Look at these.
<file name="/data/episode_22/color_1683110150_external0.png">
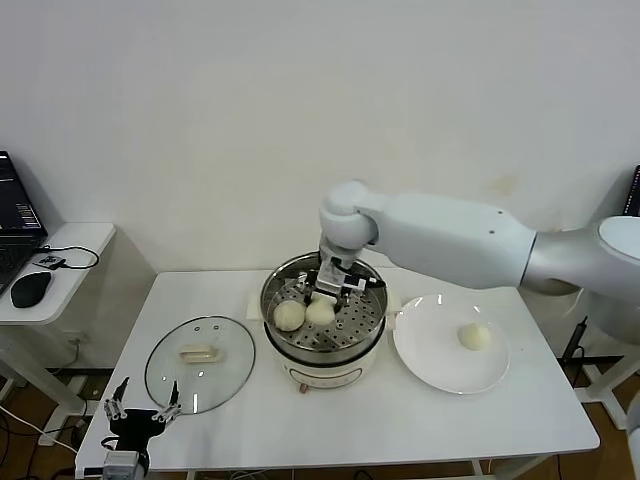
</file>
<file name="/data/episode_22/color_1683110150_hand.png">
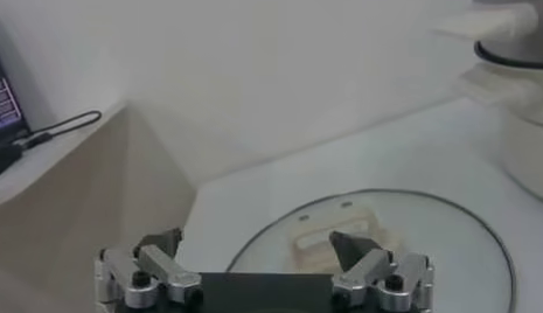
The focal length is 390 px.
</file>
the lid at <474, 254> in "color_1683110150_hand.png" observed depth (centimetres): 36
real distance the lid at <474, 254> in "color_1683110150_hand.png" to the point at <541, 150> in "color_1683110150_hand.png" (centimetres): 11
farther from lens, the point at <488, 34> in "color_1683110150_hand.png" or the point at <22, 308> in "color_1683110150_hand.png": point at <22, 308> in "color_1683110150_hand.png"
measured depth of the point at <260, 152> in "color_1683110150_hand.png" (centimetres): 69
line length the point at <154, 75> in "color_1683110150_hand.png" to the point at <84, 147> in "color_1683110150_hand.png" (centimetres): 19
